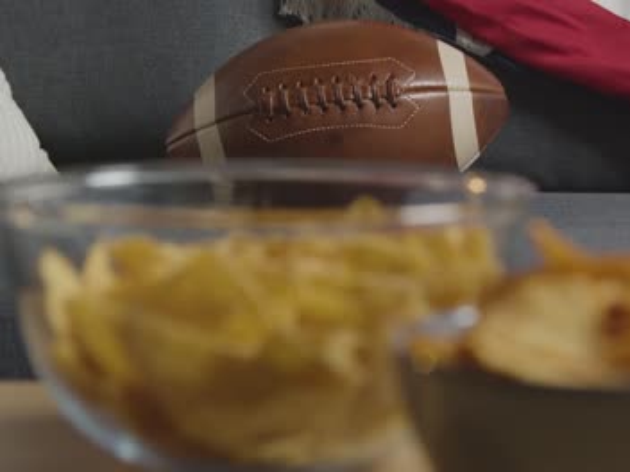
<question>How far does the camera sit from the football lacing?
a. 1.55m
b. 5.04m
c. 0.86m
d. 2.80m</question>
<answer>a</answer>
<question>How far does the camera sit from the brown leather football at <346, 101>?
a. 2.70m
b. 1.55m</question>
<answer>b</answer>
<question>How far does the camera sit from the spot at pixel <321, 92>?
a. 3.07m
b. 0.78m
c. 1.55m
d. 0.40m</question>
<answer>c</answer>
<question>How far does the camera sit from the spot at pixel <340, 242>?
a. 1.94m
b. 8.75m
c. 4.12m
d. 0.92m</question>
<answer>d</answer>
<question>How far does the camera sit from the spot at pixel <623, 27>?
a. 3.90m
b. 1.20m
c. 2.63m
d. 1.78m</question>
<answer>d</answer>
<question>How far does the camera sit from the spot at pixel <192, 333>?
a. 0.91m
b. 2.12m
c. 1.39m</question>
<answer>a</answer>
